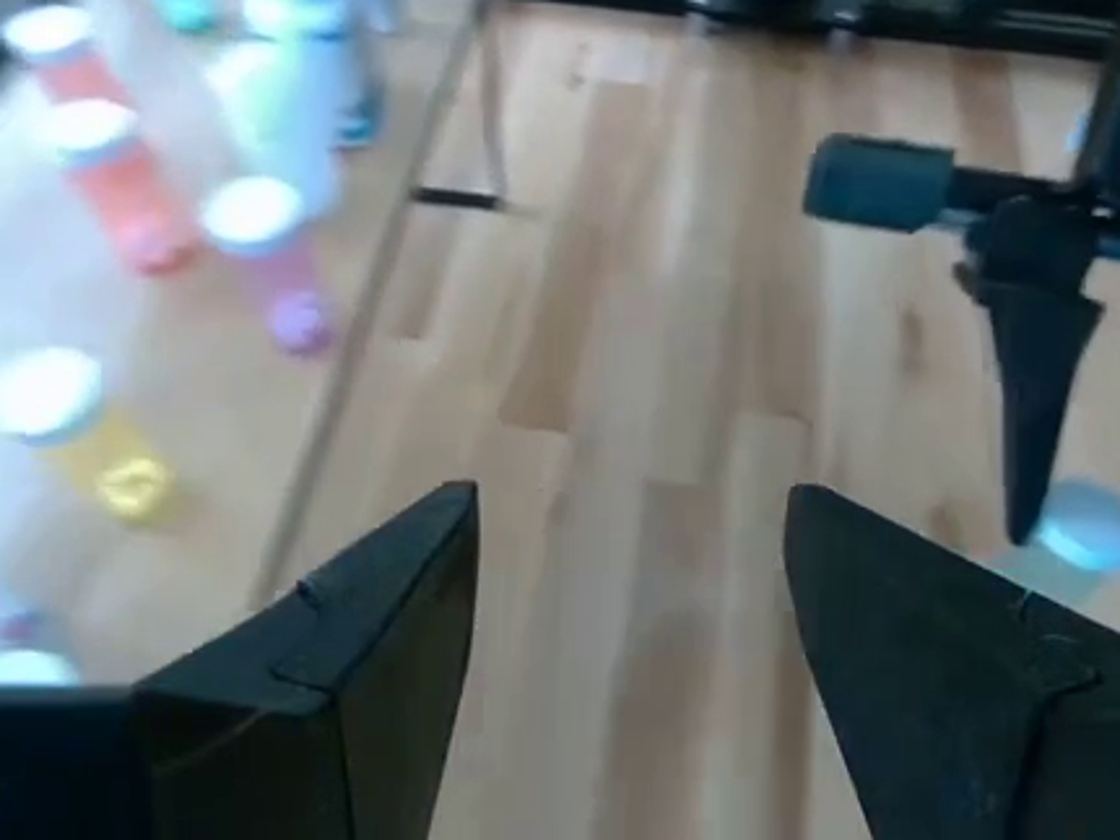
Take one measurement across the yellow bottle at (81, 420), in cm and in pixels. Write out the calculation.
True size ≈ 6.2 cm
Edges: (2, 364), (169, 484)
Apparent size = √((169 − 2)² + (484 − 364)²) = 206 px
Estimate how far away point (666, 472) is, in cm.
43.4
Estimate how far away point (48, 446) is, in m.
0.22
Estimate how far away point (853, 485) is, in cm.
43.0
